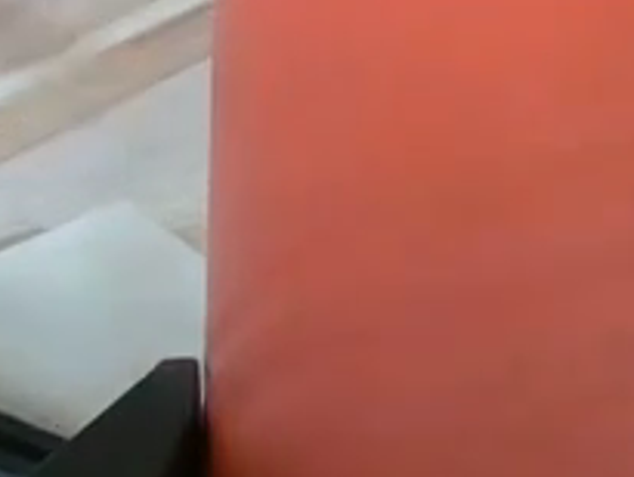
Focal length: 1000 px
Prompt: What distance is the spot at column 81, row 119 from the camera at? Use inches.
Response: 8.0 in.

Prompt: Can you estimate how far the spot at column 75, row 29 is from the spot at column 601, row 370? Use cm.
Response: 13.8 cm.

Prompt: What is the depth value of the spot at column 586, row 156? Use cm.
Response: 7.4 cm.

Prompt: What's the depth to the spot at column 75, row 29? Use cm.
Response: 18.0 cm.

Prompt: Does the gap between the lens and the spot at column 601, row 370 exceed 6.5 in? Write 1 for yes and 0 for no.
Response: 0

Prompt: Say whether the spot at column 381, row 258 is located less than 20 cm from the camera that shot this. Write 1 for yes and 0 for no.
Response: 1

